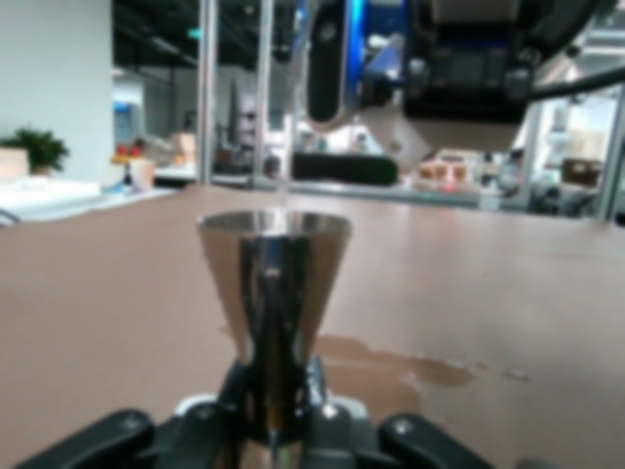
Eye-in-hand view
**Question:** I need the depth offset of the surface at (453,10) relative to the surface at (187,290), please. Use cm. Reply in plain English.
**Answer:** Something like -25.0 cm.

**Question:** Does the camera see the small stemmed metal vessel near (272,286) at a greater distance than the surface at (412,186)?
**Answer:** No.

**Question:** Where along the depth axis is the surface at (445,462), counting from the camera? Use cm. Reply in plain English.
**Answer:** I'd say 9.7 cm.

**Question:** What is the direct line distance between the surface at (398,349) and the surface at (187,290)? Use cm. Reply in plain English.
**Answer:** That's roughly 21.1 cm.

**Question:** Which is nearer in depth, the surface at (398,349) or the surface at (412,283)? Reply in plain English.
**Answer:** the surface at (398,349)

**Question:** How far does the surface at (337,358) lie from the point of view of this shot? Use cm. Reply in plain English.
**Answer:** 30.2 cm, roughly.

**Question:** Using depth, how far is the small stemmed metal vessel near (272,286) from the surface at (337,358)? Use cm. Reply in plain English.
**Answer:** Around 21.3 cm.

